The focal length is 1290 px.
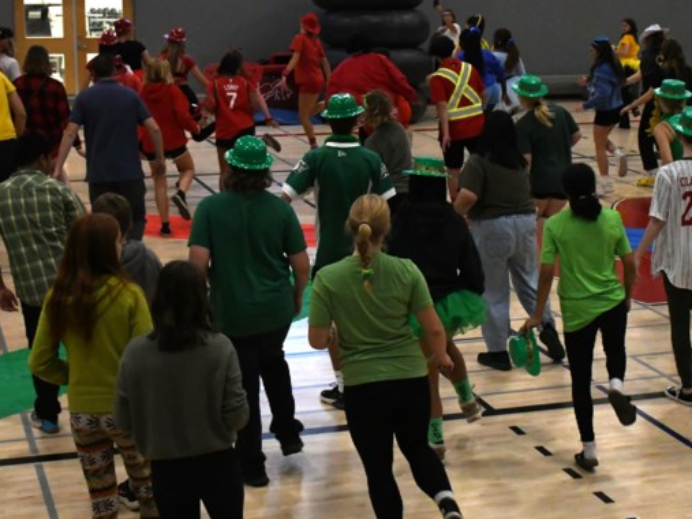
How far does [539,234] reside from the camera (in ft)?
36.1

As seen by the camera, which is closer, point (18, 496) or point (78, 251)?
point (78, 251)

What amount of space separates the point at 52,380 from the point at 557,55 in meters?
18.8

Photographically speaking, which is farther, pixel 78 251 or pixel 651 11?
pixel 651 11

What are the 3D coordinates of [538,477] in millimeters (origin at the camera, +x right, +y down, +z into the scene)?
(959, 1084, 6418)

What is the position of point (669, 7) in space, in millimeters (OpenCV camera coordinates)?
(5798, -4513, 22762)

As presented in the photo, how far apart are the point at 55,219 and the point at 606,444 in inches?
121

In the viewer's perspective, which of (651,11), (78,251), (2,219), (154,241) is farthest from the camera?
(651,11)

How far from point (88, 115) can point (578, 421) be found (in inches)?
164

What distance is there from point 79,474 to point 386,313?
7.26 feet

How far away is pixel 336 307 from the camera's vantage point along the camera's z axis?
201 inches

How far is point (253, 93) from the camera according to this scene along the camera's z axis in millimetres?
11561

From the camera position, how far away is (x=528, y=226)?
24.9ft

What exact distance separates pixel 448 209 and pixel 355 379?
1268 mm

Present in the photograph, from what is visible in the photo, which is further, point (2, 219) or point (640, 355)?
point (640, 355)

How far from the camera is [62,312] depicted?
4.68 metres

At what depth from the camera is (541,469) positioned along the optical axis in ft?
21.4

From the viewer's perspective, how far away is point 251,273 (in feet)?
19.1

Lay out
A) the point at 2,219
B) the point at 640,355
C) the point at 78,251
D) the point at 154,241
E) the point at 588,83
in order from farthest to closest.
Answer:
the point at 588,83 > the point at 154,241 > the point at 640,355 > the point at 2,219 > the point at 78,251

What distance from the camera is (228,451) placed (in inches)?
175

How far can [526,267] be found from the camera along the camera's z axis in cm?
766

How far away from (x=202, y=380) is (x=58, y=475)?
8.10ft

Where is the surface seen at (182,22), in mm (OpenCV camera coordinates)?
(-2601, -3767, 20509)
